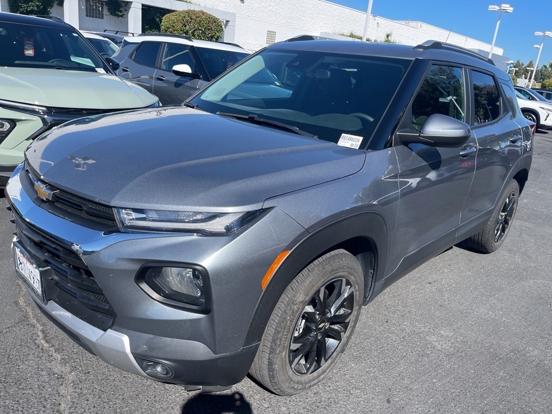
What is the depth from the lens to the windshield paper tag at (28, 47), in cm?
548.4
